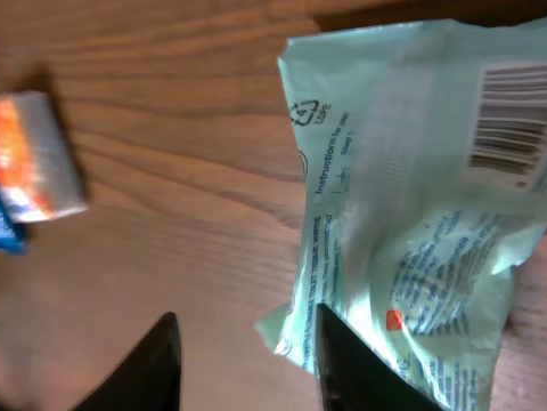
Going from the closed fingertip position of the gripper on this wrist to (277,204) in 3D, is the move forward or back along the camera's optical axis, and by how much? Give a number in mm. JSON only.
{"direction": "forward", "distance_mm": 58}

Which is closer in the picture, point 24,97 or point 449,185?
point 449,185

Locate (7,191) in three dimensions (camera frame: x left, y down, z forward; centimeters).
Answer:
(16.2, -0.9, 20.9)

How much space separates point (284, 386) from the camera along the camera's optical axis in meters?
0.19

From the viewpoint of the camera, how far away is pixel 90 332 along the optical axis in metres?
0.29

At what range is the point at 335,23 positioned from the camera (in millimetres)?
119

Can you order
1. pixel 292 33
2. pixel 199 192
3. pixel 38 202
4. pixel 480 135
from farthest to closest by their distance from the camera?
pixel 38 202, pixel 199 192, pixel 292 33, pixel 480 135

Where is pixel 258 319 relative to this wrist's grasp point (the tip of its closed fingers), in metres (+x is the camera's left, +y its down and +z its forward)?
(-0.002, 0.021, 0.087)

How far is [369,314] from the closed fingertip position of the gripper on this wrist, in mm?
36

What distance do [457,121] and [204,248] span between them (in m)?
0.13

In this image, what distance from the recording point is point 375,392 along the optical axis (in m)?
0.06

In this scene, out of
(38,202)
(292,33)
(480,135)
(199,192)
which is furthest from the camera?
(38,202)

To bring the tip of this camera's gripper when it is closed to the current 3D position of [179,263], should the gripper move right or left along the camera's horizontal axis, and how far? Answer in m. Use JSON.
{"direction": "left", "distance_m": 0.042}

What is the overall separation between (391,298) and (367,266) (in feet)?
0.03

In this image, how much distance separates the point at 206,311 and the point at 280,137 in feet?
0.36

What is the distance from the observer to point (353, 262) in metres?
0.11

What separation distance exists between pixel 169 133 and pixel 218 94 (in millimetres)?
35

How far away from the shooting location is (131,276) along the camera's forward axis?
8.95 inches

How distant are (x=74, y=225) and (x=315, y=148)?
20.3 centimetres

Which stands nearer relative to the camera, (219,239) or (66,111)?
(219,239)

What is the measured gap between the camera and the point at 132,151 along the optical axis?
18.7 centimetres

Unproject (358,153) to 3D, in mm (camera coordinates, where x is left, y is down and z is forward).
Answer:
(-24, -15, 108)

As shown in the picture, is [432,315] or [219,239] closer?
[432,315]

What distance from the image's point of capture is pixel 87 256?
0.25 metres

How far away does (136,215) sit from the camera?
20.4 cm

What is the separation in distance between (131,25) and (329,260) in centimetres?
13.5

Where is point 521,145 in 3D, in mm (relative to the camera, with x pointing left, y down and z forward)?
(-59, -14, 94)
